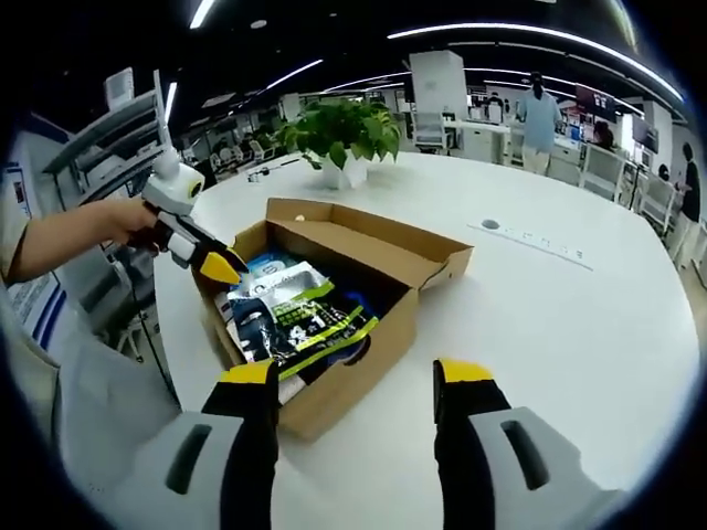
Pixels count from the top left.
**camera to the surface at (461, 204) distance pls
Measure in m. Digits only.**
0.515

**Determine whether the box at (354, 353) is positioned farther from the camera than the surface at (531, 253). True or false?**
false

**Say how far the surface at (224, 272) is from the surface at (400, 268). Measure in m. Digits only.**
0.209

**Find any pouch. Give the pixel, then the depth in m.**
(298, 315), 0.226m

